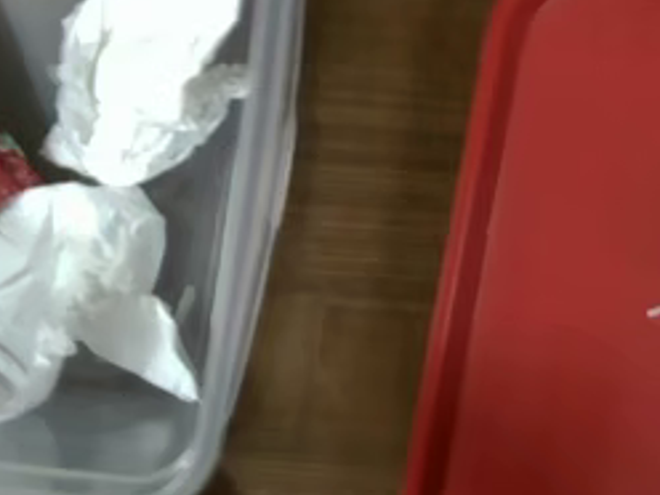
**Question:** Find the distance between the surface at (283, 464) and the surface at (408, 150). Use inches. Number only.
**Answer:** 4.4

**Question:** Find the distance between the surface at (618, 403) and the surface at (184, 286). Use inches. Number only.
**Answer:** 5.7

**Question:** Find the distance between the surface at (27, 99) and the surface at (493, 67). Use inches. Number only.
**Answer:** 5.9

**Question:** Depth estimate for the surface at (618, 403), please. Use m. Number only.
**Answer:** 0.284

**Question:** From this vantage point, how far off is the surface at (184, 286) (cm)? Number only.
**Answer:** 27.9

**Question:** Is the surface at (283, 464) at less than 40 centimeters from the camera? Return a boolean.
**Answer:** True

